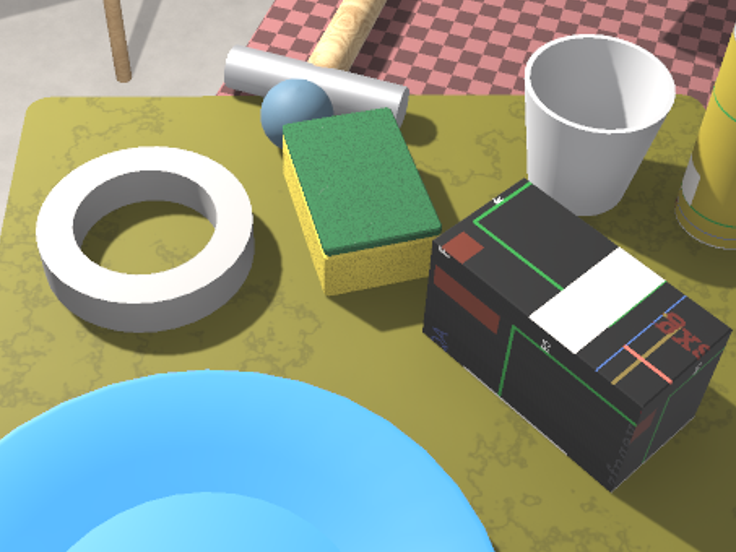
Determine whether the box at (571, 330) is located at a distance greater than 1.2 m from the camera. Reply YES or NO.
NO.
Is the spot at pixel (348, 234) more distant from the camera than 0.3 m? Reply YES or NO.
YES.
From where this photo was taken, how far away is the spot at pixel (439, 354)?
0.608 m.
Give the depth of the spot at pixel (637, 241) relative to the camera.
0.664 m.
What's the length of the vector from the spot at pixel (117, 304) to the box at (571, 330)?
0.227 m.
the camera and the spot at pixel (117, 304) less than 0.3 m apart? Reply YES or NO.
NO.
The spot at pixel (530, 216) — depth?
0.573 m.
